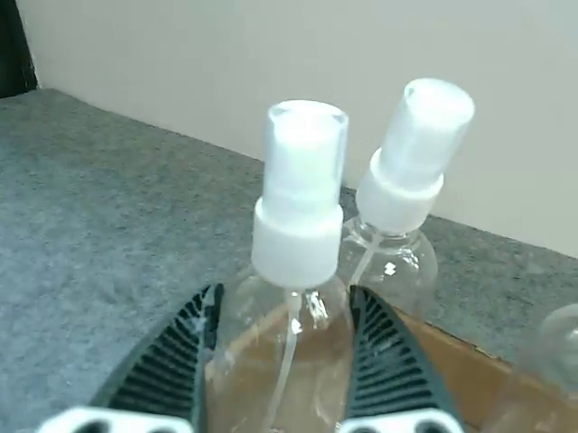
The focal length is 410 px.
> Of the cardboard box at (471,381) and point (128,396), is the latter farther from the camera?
No
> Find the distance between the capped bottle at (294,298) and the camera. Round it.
Looks like 11 centimetres.
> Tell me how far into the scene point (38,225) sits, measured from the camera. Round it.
It's about 29 centimetres away.
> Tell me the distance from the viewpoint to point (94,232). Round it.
Approximately 29 centimetres.
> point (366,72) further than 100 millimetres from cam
Yes
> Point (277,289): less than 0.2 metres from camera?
Yes
